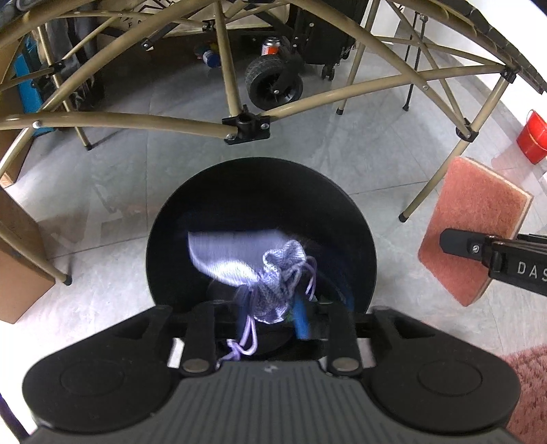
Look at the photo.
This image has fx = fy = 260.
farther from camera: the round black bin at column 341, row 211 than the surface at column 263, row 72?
no
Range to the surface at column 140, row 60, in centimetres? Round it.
90 centimetres.
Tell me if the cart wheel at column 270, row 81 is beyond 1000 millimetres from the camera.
no
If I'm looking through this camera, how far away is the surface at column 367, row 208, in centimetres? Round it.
It's 61 centimetres away.
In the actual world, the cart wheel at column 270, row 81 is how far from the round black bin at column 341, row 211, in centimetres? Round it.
Around 58 centimetres.
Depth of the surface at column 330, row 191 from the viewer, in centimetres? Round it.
I'd say 28 centimetres.
